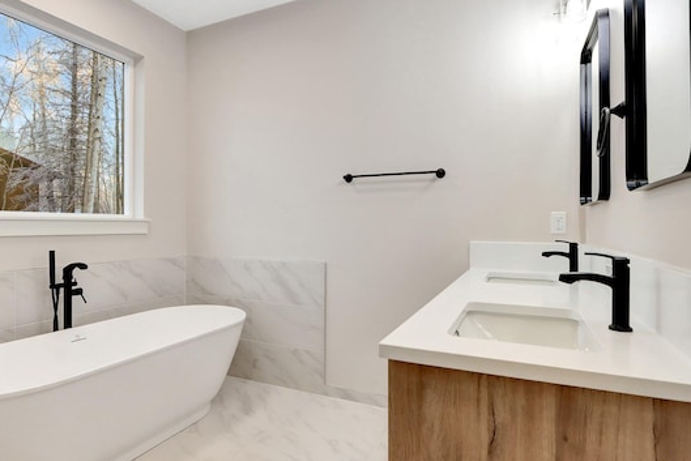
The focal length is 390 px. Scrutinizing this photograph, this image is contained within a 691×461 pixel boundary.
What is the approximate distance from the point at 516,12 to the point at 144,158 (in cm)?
246

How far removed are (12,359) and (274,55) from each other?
2.26 meters

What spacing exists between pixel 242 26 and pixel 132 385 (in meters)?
2.38

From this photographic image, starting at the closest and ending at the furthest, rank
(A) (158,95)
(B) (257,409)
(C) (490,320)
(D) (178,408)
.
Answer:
1. (C) (490,320)
2. (D) (178,408)
3. (B) (257,409)
4. (A) (158,95)

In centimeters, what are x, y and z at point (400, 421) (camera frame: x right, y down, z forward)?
(11, 39, 80)

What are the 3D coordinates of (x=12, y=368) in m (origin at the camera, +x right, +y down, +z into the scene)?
(-1.52, 0.63, 1.78)

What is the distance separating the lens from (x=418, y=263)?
227 cm

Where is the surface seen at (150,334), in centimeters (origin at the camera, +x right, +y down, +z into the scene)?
(-120, 64, 240)

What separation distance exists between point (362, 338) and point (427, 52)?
68.7 inches

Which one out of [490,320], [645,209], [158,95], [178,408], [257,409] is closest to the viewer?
[645,209]

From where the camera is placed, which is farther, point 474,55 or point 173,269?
point 173,269

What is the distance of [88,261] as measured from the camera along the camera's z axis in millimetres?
2322

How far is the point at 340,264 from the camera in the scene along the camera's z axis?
2.47 metres

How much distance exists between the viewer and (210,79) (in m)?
2.88

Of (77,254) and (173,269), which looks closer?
(77,254)

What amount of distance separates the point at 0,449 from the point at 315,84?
2294 millimetres

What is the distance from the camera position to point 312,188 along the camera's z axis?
100.0 inches

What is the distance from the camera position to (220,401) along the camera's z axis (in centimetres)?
241

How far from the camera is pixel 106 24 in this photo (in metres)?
2.41

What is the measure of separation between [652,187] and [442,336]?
647 millimetres

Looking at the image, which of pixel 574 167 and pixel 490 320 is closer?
pixel 490 320

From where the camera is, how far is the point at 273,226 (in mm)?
2670

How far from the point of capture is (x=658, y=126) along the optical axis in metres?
0.93
